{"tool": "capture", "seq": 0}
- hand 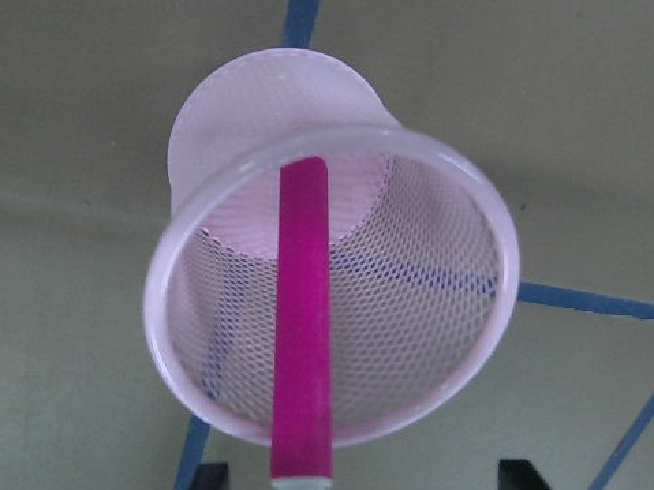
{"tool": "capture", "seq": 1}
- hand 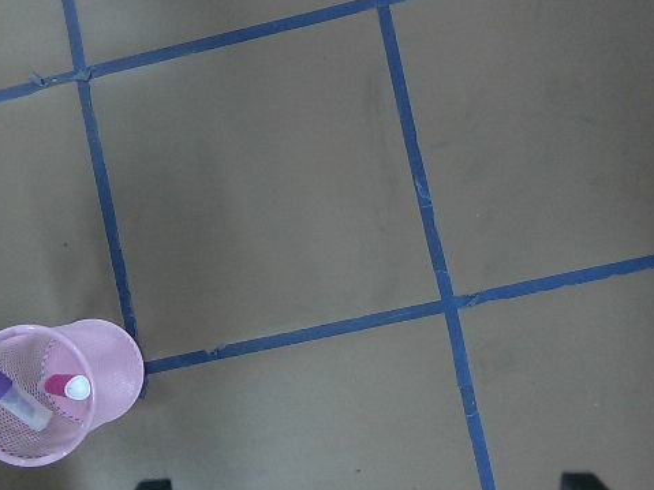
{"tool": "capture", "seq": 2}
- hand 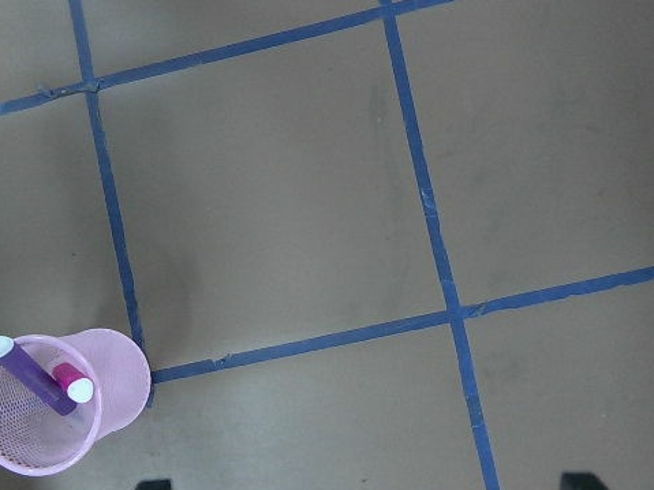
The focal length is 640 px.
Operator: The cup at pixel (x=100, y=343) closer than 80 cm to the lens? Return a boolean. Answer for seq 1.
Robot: True
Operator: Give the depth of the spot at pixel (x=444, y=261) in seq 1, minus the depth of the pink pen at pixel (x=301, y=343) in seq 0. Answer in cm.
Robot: 31.8 cm.
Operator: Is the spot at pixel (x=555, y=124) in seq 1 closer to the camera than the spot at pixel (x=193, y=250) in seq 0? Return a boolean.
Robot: False
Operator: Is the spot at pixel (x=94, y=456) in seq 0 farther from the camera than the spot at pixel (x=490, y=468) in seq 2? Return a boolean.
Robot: False
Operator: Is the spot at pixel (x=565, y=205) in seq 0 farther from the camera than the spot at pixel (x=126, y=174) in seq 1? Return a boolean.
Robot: False
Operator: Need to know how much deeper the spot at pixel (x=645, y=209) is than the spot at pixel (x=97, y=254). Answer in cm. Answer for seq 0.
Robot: 4.1 cm.
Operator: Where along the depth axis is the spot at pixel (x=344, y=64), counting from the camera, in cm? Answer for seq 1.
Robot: 49.5 cm.
